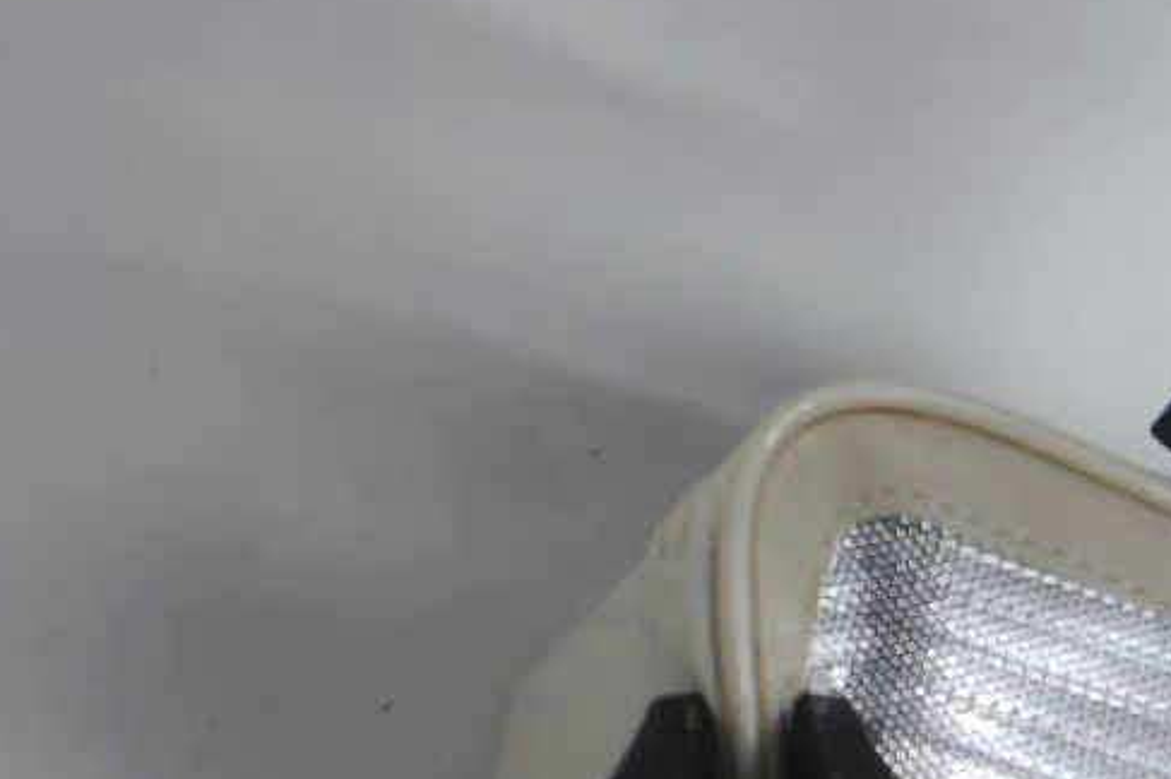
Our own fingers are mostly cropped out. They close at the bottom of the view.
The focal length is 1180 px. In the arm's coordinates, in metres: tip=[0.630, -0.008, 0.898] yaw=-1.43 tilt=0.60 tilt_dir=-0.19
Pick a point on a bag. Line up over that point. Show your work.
Bag: pixel (773, 753)
Spot straight below the gripper: (743, 774)
Gap right in the image ≈ 0.000 m
Gap up in the image ≈ 0.003 m
Image right, in the arm's axes = (cos(yaw), sin(yaw)) = (cos(-1.43), sin(-1.43)) = (0.140, -0.990)
Image up, in the arm's axes = (-sin(yaw), cos(yaw)) = (0.990, 0.140)
Move = gap right × image right + gap up × image up = 0.000 × (0.140, -0.990) + 0.003 × (0.990, 0.140) = (0.003, 0.000) m
Goal = tip + move = (0.630, -0.008) + (0.003, 0.000) = (0.633, -0.008) m
Distance to move = √(0.003² + 0.000²) = 0.003 m
Already lined up (within 0.02 m)? 0.003 < 0.02, so yes
